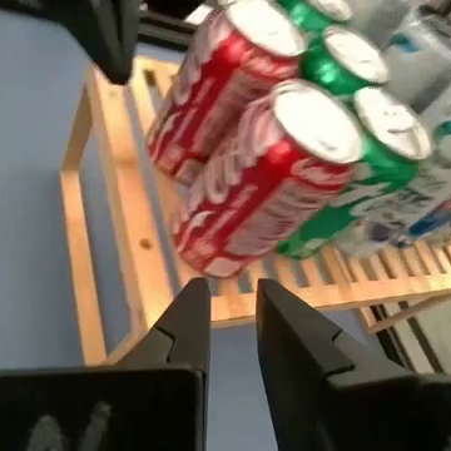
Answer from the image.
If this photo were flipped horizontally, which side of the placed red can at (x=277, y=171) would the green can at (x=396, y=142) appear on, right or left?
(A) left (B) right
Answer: (A) left
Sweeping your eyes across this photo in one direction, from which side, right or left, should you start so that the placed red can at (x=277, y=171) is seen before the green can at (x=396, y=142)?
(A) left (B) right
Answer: (A) left
